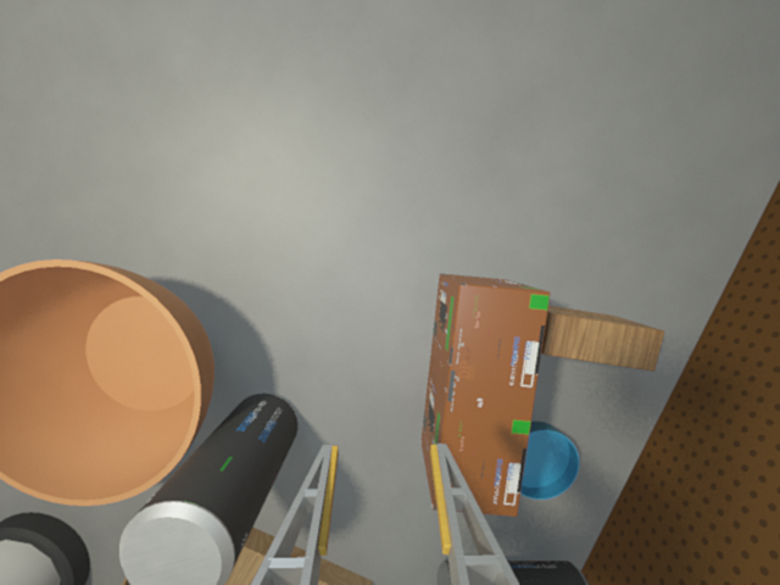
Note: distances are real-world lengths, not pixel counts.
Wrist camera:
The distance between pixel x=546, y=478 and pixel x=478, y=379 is 0.16 m.
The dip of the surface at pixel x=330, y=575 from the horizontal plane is 90 degrees.
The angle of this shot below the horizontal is 83 degrees.
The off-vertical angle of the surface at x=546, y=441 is 90 degrees.
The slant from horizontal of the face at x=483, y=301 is 0 degrees.
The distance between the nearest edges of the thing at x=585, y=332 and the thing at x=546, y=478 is 0.07 m.
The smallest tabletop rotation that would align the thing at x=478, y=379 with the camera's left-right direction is 85 degrees.
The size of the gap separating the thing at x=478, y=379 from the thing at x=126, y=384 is 0.14 m.
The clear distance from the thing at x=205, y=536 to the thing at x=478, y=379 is 0.10 m.
